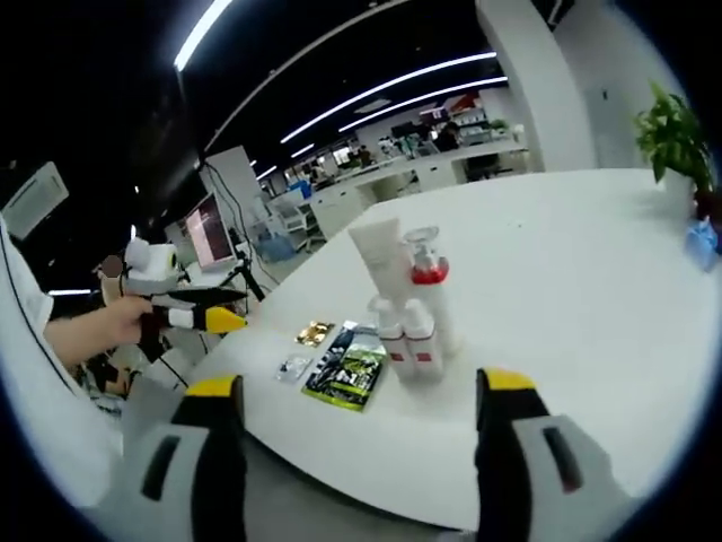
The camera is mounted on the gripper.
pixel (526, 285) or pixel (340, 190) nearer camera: pixel (526, 285)
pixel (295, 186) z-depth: 3.86 meters
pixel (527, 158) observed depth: 2.10 meters
